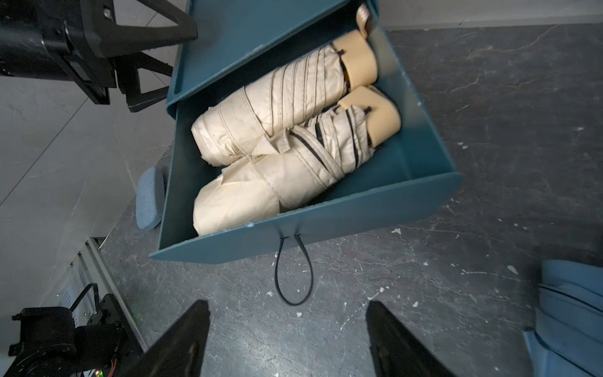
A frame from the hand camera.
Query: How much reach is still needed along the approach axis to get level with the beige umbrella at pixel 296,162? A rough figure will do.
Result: 3 inches
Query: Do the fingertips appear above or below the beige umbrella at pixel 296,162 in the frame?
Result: below
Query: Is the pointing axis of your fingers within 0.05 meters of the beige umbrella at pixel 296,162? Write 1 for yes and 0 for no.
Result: 1
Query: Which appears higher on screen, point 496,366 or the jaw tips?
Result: the jaw tips
